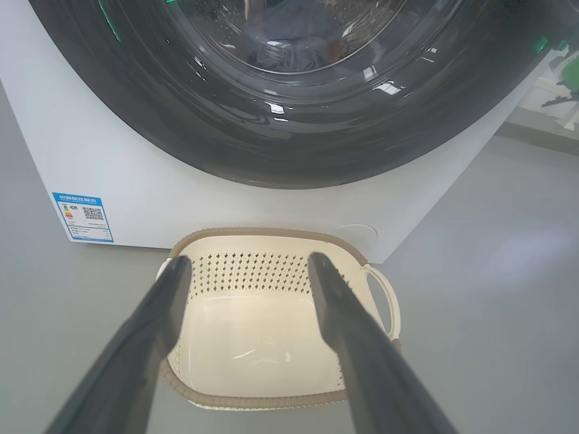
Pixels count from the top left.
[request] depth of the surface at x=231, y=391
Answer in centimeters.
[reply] 38.4cm
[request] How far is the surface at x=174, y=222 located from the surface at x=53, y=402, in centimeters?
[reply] 26.6cm
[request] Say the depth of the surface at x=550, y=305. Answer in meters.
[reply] 0.678m
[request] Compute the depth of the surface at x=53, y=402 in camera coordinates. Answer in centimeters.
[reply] 31.9cm
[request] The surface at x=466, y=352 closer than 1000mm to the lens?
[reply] Yes
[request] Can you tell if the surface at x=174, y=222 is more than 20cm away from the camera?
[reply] Yes
